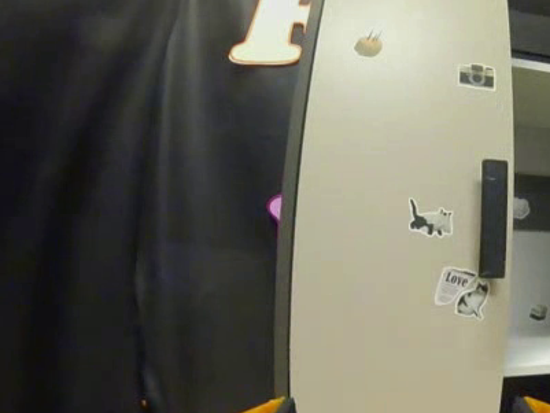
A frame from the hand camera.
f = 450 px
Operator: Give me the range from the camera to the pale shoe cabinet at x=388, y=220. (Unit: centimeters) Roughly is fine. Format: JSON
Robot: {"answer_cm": 46}
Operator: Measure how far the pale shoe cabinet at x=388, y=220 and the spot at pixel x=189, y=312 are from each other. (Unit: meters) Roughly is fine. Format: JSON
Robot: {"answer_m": 0.62}
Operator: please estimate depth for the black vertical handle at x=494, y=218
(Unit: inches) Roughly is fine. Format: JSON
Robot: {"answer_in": 16}
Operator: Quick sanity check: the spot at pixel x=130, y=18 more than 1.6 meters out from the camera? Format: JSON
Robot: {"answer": false}
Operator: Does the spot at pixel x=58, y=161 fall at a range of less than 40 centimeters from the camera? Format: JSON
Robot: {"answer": false}
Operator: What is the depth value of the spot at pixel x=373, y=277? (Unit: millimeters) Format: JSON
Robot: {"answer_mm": 461}
